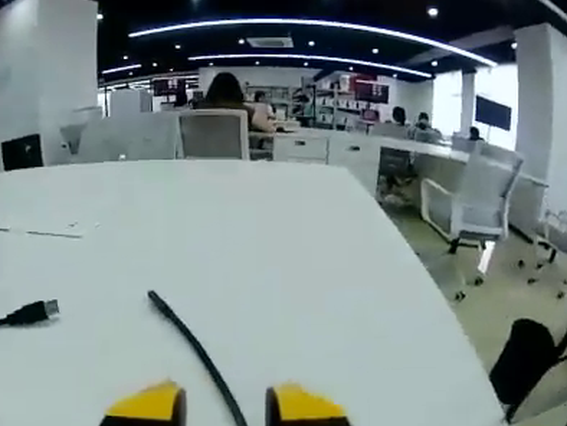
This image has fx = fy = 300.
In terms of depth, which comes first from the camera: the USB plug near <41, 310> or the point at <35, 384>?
The point at <35, 384> sits closer.
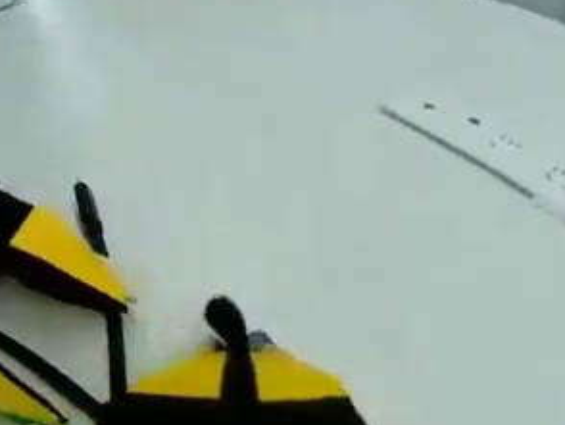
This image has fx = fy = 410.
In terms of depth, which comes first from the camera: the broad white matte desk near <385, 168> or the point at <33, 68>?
The broad white matte desk near <385, 168> sits closer.
